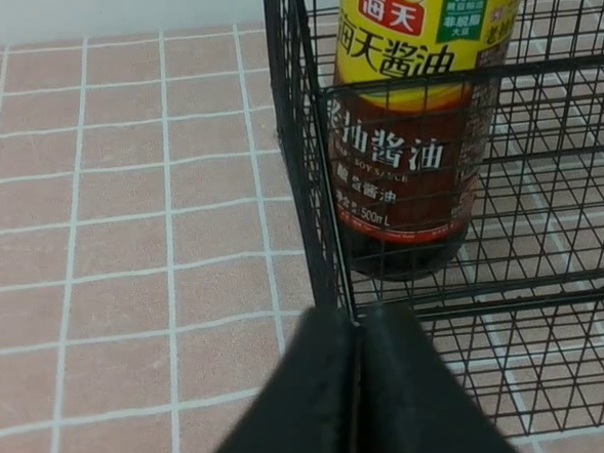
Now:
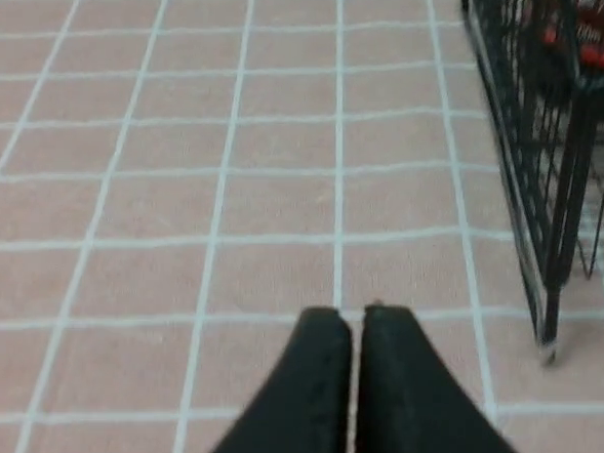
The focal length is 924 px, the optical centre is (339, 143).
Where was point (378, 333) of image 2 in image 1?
on the gripper
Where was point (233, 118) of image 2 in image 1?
[68, 279]
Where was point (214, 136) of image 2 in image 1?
[51, 303]
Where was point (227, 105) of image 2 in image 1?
[61, 264]
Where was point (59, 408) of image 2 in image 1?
out of view
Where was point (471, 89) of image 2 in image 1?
[289, 224]
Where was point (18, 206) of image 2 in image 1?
out of view
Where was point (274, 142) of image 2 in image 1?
[110, 303]
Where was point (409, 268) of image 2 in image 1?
hidden
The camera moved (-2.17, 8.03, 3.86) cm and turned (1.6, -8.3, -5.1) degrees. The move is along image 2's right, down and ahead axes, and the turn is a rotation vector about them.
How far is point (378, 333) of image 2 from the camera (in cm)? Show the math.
In image 1: it moves with the camera, so can't triangulate
Depth by eye ≈ 10.5 cm
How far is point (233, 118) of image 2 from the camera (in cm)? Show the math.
In image 1: (68, 279)
Lens distortion: small
Without the rotation = (68, 279) rotated by (-1.6, 8.3, 5.1) degrees = (196, 283)
Parallax in y = 283 - 118 = 165 px
Pixels from centre = 283 - 143 = 140 px
Depth = (focal length × move down - pixels from centre × move ahead) / parallax = (924 × 8.03 - 140 × 3.86) / 165 = (7419.72 - 540.4) / 165 = 6879.32 / 165 = 41.7 cm
